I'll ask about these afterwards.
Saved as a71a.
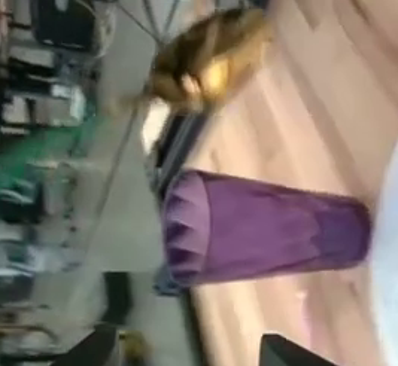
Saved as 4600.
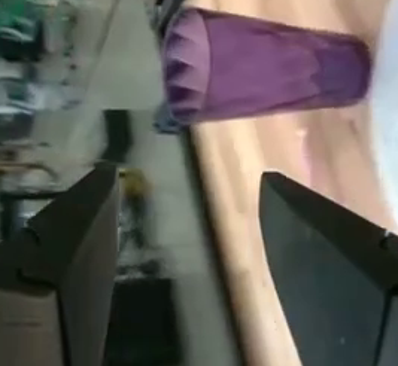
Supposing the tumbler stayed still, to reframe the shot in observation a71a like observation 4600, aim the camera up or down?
down
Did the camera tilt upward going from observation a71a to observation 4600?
no
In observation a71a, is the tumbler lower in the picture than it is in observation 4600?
yes
